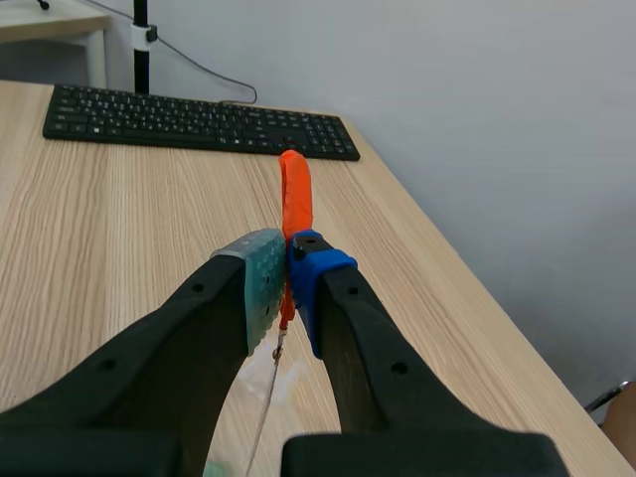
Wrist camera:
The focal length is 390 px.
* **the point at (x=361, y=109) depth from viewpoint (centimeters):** 71.5
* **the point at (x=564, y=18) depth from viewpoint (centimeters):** 54.2
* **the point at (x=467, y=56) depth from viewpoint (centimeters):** 60.9
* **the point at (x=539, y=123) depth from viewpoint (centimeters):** 62.2
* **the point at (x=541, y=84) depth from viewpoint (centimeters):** 59.3
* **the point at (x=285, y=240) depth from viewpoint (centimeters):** 12.4
